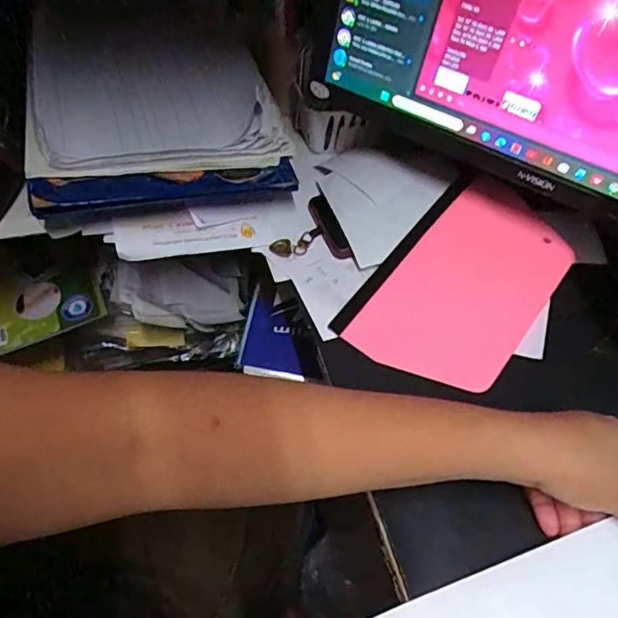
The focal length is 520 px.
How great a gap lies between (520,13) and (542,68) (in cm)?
4.2

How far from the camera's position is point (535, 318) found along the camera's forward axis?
43.9 centimetres

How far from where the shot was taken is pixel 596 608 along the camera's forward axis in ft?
1.02

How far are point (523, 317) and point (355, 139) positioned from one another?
0.862ft

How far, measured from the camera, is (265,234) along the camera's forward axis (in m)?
0.48

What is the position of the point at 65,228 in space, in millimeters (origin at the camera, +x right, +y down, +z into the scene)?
(-217, -71, 462)

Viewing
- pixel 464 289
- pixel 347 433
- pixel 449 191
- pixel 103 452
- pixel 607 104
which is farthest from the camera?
pixel 449 191

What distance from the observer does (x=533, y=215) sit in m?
0.49

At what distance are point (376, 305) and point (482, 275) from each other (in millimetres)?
102

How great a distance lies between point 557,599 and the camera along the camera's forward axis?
0.31 metres

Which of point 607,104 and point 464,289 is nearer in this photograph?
point 607,104

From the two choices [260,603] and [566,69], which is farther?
[260,603]

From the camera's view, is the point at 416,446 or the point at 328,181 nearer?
the point at 416,446

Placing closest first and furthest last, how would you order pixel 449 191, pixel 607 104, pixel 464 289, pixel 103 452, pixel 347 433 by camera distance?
pixel 103 452, pixel 347 433, pixel 607 104, pixel 464 289, pixel 449 191

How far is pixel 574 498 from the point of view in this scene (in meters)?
0.31

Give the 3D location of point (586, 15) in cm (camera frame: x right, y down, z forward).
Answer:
(19.3, -20.4, 36.1)

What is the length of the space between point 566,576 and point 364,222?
314mm

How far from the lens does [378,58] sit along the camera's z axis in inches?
17.89

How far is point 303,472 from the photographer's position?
0.905 feet

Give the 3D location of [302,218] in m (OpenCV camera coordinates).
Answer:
(-0.006, -0.085, 0.487)

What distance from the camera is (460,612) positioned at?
0.31 metres

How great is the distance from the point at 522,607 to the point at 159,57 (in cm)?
45.7

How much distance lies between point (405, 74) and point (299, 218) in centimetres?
15.3
